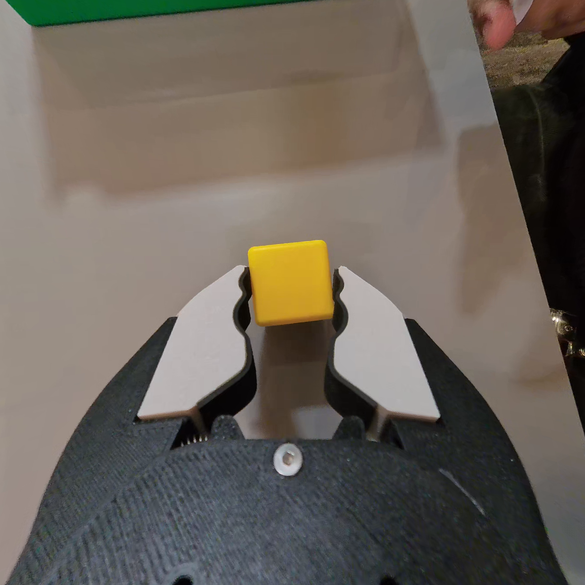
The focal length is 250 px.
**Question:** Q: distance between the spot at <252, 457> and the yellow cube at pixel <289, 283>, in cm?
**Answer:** 8 cm.

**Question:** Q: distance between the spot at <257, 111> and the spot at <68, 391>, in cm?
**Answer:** 23 cm.

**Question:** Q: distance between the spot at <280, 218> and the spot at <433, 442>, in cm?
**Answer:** 16 cm.

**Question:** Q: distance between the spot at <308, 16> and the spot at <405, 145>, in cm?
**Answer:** 13 cm.

